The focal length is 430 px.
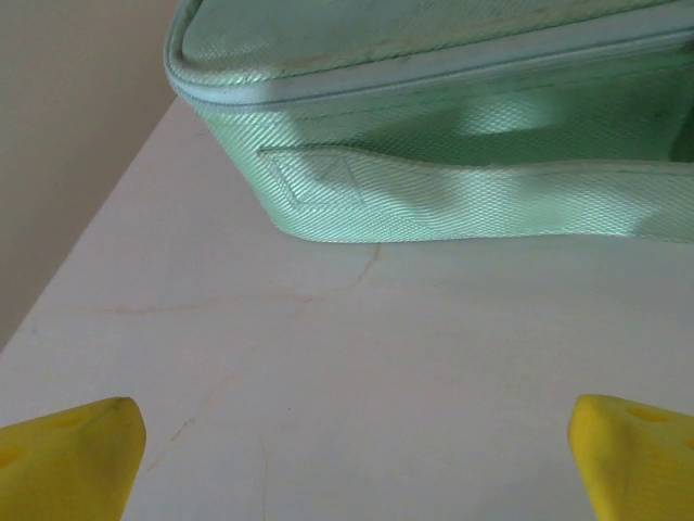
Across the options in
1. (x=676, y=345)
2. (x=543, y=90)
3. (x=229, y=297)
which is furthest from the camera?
(x=229, y=297)

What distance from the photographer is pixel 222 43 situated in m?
0.136

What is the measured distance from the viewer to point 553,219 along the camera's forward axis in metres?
0.139

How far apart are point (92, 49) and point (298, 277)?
23.8cm

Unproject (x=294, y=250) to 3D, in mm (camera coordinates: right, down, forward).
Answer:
(-25, -4, 199)

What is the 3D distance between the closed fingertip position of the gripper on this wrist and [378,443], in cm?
5.9

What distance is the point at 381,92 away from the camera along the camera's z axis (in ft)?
0.386

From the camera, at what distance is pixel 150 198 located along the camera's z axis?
0.828 feet

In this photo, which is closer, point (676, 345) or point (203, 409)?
point (676, 345)

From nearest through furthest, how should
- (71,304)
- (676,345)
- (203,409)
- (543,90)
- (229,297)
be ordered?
(543,90) < (676,345) < (203,409) < (229,297) < (71,304)

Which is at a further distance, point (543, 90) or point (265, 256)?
point (265, 256)

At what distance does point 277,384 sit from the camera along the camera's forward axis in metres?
0.167

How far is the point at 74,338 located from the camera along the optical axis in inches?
8.37

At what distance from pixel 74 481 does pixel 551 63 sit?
0.437ft

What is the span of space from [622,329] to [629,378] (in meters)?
0.016

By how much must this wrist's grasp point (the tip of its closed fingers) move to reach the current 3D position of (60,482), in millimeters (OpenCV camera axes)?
(-49, 2, -23)

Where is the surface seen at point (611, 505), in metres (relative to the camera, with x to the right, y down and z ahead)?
(0.050, 0.047, 0.081)

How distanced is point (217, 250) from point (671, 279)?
0.189 m

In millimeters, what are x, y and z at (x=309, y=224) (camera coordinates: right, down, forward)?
(-16, -15, 180)

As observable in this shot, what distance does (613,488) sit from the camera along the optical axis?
0.261 ft

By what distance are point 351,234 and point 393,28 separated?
3.29 inches

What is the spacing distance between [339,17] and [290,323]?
114mm

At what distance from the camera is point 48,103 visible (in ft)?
0.885

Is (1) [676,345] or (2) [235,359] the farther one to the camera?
(2) [235,359]

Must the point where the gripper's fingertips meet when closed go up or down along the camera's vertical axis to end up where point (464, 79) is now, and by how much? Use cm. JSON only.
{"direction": "up", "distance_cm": 8.2}

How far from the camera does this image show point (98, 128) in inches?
11.79

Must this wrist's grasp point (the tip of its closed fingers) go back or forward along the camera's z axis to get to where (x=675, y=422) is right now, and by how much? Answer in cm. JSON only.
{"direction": "back", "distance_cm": 1.9}
